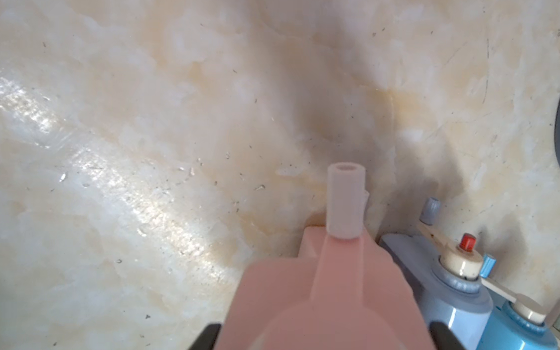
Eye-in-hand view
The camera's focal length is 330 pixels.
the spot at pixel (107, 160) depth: 20.7cm
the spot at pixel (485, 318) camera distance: 20.9cm
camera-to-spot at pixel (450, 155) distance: 26.4cm
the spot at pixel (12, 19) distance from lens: 17.3cm
